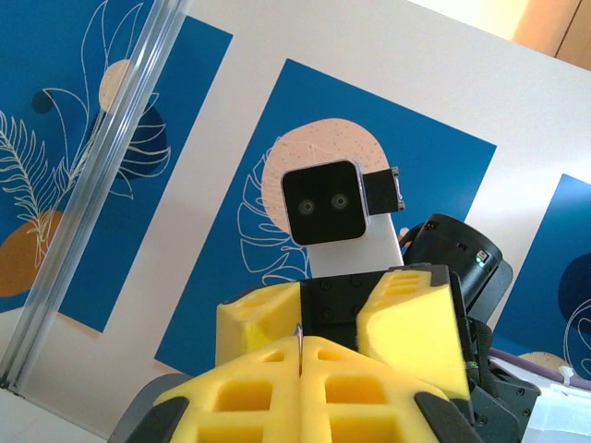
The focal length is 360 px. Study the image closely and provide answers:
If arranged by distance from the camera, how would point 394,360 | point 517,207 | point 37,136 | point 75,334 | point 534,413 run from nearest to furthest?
1. point 394,360
2. point 534,413
3. point 37,136
4. point 517,207
5. point 75,334

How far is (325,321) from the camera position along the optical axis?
0.179 metres

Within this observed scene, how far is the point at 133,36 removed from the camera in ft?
2.079

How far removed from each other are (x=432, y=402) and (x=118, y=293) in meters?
0.727

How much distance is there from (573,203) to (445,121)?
26.8cm

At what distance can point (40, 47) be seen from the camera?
47.4 centimetres

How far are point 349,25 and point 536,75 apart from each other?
349mm

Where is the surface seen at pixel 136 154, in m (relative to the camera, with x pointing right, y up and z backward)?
(-0.304, 0.126, -0.687)

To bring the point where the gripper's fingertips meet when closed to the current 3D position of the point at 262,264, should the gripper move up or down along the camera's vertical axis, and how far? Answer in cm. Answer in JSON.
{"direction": "down", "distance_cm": 4.5}

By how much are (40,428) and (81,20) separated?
2.084 feet

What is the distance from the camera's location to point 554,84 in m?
0.645

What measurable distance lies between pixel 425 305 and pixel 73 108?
2.107ft

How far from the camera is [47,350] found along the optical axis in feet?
2.266

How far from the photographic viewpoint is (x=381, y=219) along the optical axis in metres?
0.189

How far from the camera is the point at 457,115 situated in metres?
0.653

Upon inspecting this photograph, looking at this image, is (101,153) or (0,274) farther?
(101,153)

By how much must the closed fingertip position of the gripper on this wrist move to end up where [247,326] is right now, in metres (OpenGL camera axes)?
(-0.016, 0.002, -0.019)

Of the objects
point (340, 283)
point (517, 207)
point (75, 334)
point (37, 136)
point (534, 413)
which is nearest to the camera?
point (340, 283)

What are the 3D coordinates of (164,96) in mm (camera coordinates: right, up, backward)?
(-249, 236, -686)

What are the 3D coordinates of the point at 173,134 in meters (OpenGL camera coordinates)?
(-0.232, 0.164, -0.684)

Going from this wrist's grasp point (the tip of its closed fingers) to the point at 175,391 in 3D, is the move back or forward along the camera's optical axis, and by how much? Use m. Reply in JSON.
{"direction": "back", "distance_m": 0.027}

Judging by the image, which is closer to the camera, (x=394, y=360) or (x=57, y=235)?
(x=394, y=360)

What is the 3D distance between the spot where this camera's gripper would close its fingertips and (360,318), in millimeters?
19

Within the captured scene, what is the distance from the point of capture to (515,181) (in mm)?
644

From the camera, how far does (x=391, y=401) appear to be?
0.062 metres

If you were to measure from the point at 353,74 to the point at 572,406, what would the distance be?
1.902 feet

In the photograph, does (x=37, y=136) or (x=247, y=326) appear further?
(x=37, y=136)
